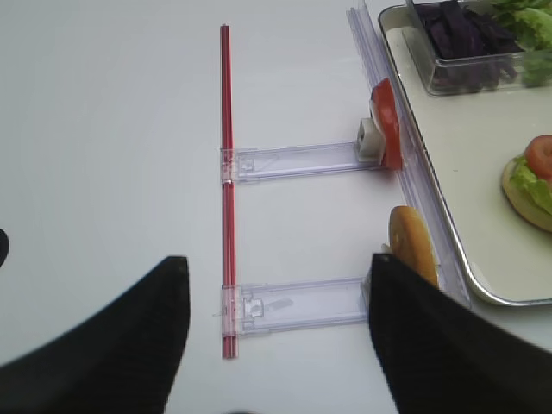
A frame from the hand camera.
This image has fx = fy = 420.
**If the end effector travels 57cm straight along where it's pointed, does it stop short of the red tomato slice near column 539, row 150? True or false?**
false

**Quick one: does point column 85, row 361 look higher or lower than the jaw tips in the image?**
lower

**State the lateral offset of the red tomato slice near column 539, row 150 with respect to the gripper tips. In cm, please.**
22.5cm to the right

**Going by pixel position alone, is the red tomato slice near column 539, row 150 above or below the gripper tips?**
above

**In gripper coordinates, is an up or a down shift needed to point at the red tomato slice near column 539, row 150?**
down

